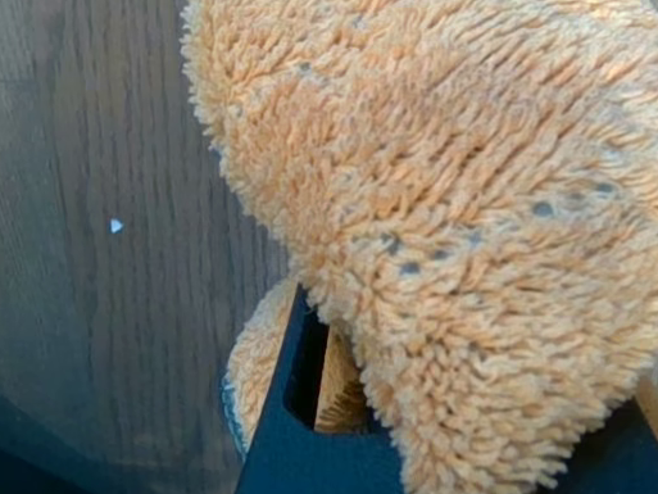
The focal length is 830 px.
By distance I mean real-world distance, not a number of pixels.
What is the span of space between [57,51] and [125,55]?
3.4 cm

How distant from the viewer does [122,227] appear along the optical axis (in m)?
0.455

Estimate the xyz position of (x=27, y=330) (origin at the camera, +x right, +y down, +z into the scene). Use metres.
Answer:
(-0.175, 0.048, 0.490)

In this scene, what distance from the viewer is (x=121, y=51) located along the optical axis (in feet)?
1.345

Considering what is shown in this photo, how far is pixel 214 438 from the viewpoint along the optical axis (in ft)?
1.699

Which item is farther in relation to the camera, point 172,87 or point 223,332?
point 223,332

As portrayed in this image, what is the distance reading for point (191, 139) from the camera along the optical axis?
429mm

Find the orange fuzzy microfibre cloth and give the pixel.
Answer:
(468, 127)

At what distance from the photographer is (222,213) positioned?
0.448m

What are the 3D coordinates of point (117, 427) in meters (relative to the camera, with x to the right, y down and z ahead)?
(-0.130, 0.111, 0.518)

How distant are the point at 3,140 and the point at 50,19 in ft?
0.237

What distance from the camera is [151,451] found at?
525mm

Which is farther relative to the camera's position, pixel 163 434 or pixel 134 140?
pixel 163 434

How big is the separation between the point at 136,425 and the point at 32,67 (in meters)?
0.225

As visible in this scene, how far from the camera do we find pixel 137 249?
1.512 feet

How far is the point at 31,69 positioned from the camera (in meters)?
0.417

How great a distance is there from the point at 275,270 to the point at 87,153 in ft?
0.386
